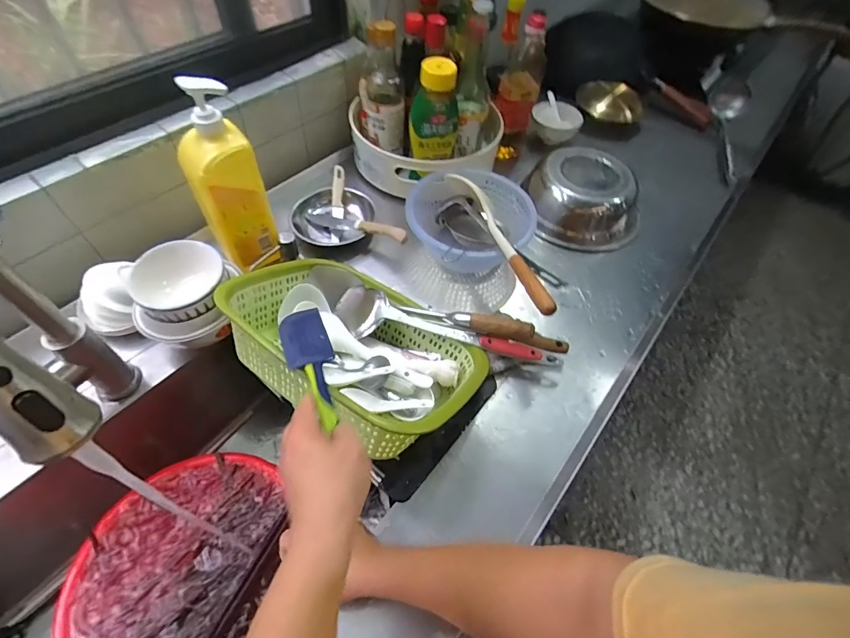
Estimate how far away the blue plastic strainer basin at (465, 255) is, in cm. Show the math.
Endpoints: (405, 219), (537, 219)
Actual span ≈ 22.6 cm
Span in the image = 537 − 405 = 132 px
Focal length ≈ 420 px
Distance = focal length × actual span ÷ span in the image = 420 × 22.6 ÷ 132 = 71.9 cm
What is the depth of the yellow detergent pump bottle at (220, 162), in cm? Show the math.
Endpoints: (183, 75), (263, 265)
Actual span ≈ 28.4 cm
Span in the image = √((263 − 183)² + (265 − 75)²) = 206 px
Distance = focal length × actual span ÷ span in the image = 420 × 28.4 ÷ 206 = 57.9 cm
